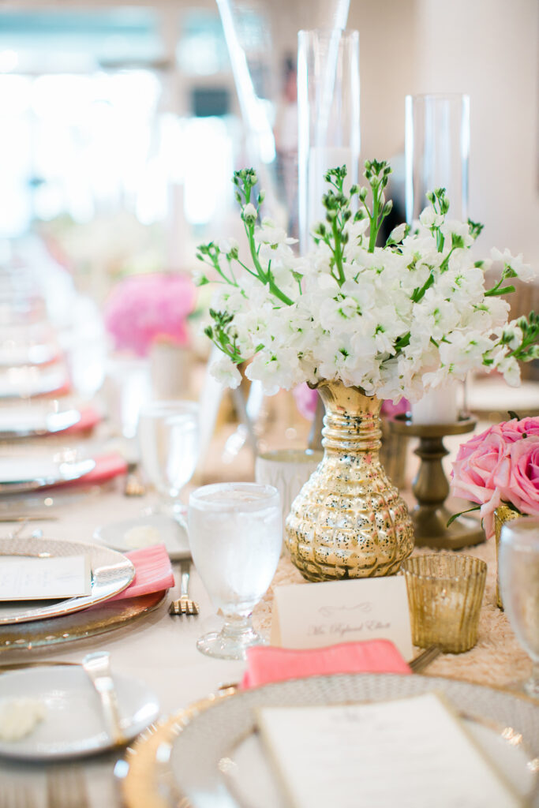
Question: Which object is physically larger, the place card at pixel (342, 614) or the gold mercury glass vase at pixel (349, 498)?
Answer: the gold mercury glass vase

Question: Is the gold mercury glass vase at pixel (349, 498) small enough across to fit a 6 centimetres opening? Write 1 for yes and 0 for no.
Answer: 0

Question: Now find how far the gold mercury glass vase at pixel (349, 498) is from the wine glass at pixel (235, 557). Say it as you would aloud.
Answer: seventeen centimetres

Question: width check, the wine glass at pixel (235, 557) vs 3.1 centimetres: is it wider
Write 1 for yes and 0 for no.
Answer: 1

